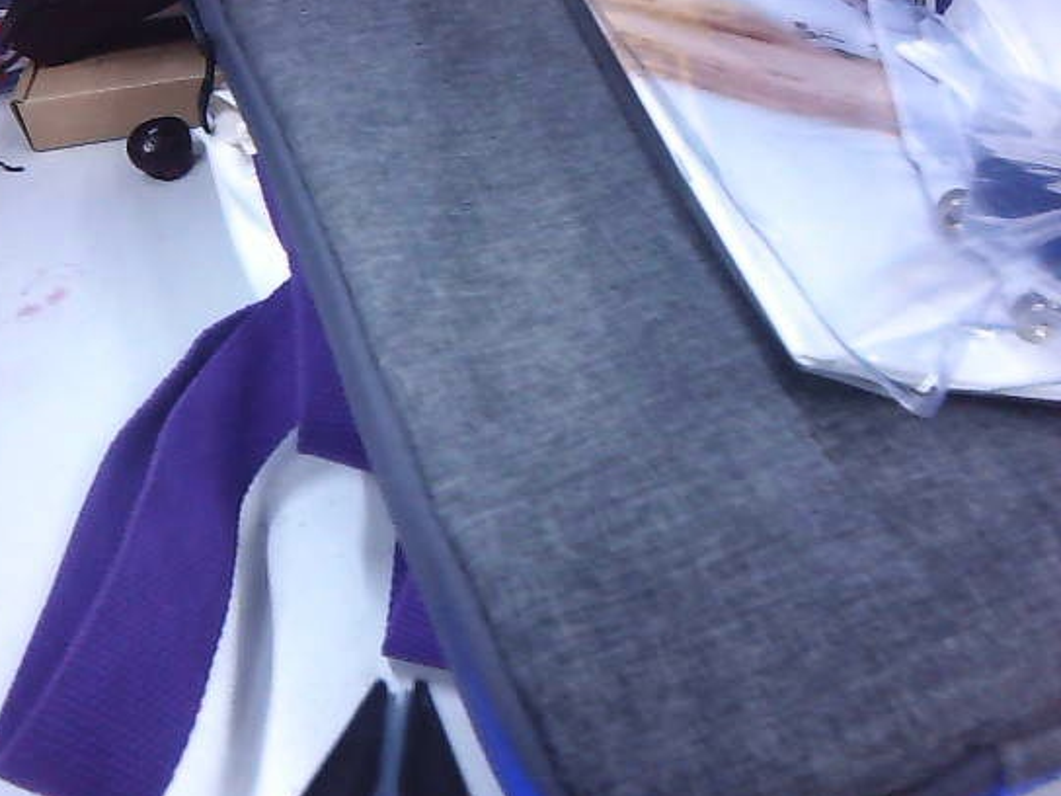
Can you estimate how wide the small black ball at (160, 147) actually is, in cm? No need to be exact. About 3cm.
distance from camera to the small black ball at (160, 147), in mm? The camera is 412mm from the small black ball at (160, 147).
